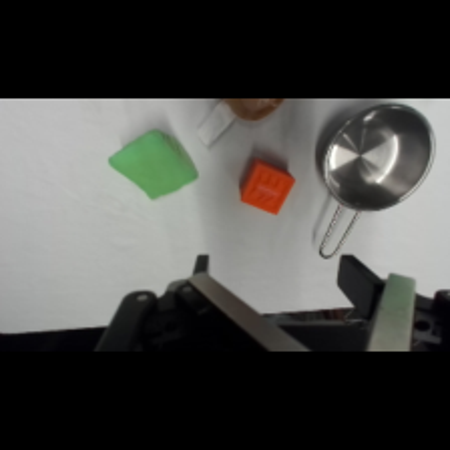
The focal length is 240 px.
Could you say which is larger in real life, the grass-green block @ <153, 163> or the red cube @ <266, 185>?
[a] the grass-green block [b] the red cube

[a] the grass-green block

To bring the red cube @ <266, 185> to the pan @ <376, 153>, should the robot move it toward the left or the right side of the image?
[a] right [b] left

[a] right

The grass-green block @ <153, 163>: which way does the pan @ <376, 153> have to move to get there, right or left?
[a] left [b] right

[a] left

